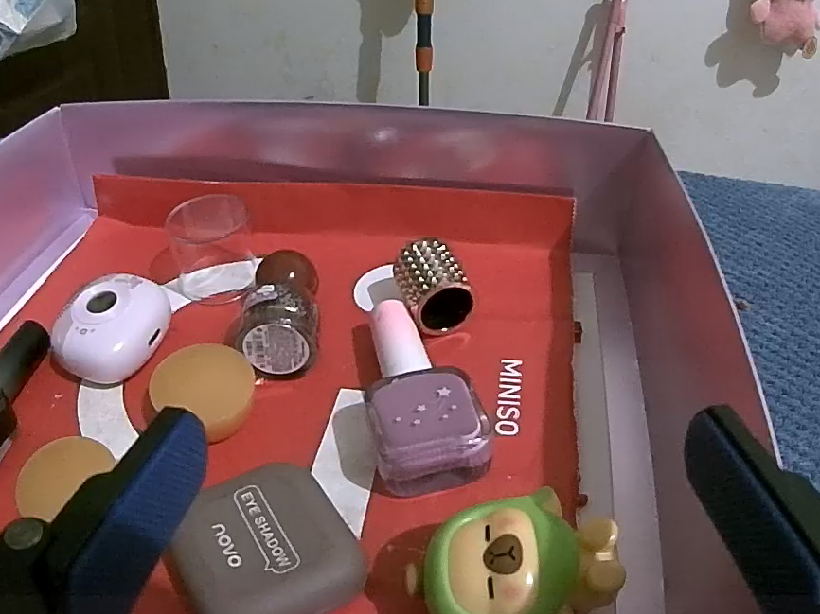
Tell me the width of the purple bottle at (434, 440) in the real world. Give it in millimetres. around 33 mm
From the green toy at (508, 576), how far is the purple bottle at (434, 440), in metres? around 0.054 m
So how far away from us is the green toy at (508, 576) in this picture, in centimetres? around 11.4 cm
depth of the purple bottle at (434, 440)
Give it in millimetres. around 162 mm
